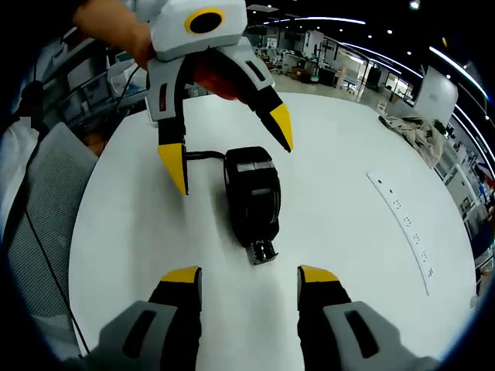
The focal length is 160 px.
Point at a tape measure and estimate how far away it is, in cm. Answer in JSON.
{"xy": [250, 171], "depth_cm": 13.5}
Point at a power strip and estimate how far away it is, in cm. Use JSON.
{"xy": [382, 185], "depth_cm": 25.6}
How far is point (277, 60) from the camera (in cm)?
366.0
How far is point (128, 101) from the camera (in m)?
0.672
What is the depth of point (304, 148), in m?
0.300
